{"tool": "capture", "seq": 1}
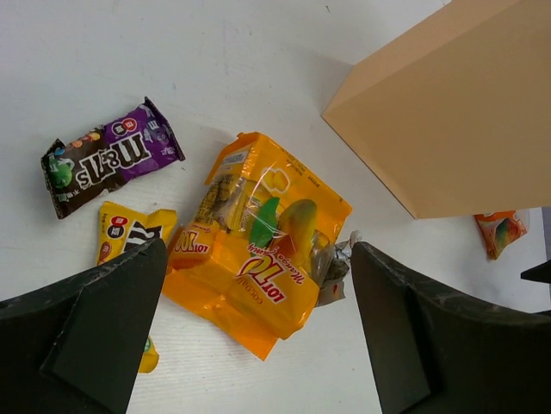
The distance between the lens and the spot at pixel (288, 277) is 11.4 in.
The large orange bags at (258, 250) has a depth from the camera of 10.6 in.
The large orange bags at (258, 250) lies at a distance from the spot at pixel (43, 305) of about 7.8 in.
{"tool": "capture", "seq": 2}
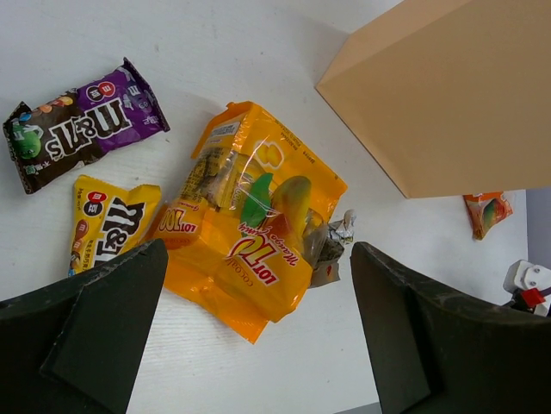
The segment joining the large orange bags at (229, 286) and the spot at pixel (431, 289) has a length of 8.5 in.
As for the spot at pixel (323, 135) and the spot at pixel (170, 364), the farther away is the spot at pixel (323, 135).
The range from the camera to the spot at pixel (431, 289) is 3.5 in.
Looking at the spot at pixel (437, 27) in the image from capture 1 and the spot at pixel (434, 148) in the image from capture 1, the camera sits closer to the spot at pixel (437, 27) in the image from capture 1.
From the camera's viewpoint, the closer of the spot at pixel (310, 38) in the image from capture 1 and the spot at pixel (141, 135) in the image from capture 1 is the spot at pixel (141, 135) in the image from capture 1.
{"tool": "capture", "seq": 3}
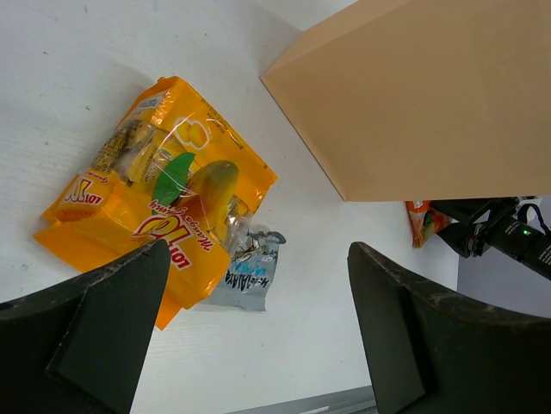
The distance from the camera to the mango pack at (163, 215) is 9.5 in.
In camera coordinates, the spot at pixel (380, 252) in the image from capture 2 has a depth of 4.9 in.
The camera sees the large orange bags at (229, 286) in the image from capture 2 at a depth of 11.3 in.
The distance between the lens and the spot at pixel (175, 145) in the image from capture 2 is 11.7 in.
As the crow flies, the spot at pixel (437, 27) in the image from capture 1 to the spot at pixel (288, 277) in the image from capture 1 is 10.8 in.
